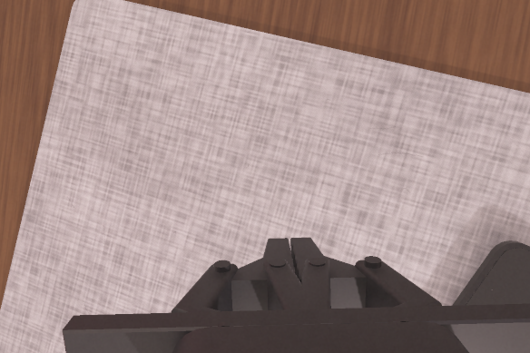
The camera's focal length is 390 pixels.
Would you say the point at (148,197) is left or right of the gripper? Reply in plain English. The lateral correction needed for the point at (148,197) is to the left.
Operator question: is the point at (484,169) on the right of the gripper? yep
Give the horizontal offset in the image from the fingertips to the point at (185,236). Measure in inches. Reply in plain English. Measured sideways from the fingers, the position of the point at (185,236) is 1.9 in to the left.
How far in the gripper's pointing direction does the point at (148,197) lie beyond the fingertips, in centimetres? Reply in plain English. Looking down the gripper's axis, the fingertips are behind the point at (148,197) by 8.6 cm.
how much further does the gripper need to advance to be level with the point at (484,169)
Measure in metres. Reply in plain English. Along where the gripper points, the separation between its tips and the point at (484,169) is 0.055 m.
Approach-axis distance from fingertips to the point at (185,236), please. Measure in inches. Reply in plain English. The fingertips would come level with the point at (185,236) after a forward move of 3.0 in.
